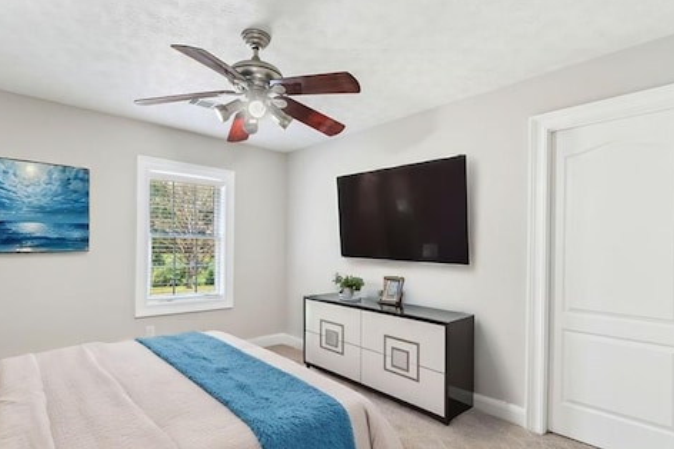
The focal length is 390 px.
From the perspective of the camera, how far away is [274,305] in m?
5.05

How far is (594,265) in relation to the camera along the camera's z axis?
2667 millimetres

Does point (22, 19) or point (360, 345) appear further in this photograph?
point (360, 345)

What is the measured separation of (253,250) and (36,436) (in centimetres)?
347

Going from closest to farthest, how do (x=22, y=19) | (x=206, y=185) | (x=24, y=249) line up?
(x=22, y=19)
(x=24, y=249)
(x=206, y=185)

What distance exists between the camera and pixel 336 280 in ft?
13.4

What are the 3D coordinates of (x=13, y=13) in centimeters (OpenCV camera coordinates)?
(-177, -114, 212)

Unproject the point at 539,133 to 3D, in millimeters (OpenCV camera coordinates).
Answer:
(1469, -655, 2913)

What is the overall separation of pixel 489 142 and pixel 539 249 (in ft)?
3.09

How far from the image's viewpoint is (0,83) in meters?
3.03

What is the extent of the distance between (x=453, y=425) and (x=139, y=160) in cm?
373

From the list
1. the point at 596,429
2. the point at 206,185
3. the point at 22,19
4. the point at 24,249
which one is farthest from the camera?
the point at 206,185

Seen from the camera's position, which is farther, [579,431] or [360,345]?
[360,345]

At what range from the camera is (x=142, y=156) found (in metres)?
3.94

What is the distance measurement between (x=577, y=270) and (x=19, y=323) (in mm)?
4406

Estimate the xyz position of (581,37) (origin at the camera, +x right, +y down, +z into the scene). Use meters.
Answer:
(1.47, -1.11, 2.43)

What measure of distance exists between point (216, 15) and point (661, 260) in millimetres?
2962

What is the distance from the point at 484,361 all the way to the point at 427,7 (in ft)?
8.45

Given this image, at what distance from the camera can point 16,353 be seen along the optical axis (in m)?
3.16

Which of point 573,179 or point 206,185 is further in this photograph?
point 206,185

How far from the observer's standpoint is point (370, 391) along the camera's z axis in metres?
3.44

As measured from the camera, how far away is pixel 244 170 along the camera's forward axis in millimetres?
4800

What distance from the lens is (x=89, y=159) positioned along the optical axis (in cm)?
362
